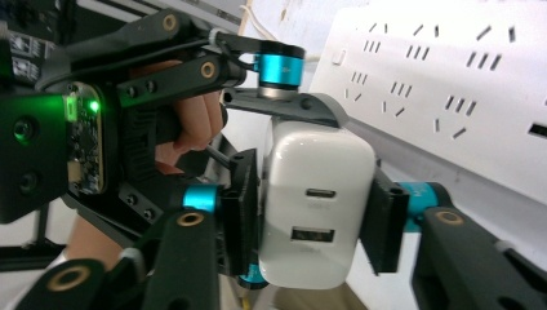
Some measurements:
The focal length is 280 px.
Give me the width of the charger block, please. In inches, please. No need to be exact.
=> about 1 inch
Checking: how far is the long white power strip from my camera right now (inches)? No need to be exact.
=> about 6 inches
